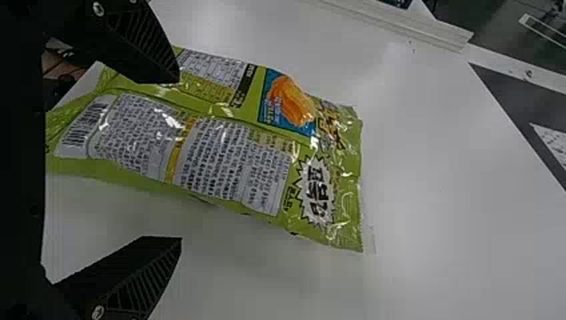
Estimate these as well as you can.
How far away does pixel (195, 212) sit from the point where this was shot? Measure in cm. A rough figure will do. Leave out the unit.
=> 22
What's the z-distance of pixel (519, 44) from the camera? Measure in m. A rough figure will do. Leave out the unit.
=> 3.84
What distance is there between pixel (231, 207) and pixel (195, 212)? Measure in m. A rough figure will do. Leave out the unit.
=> 0.04
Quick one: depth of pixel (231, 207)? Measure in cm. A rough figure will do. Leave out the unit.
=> 20
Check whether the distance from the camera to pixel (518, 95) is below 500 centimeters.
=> yes
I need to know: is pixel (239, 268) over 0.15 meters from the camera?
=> yes
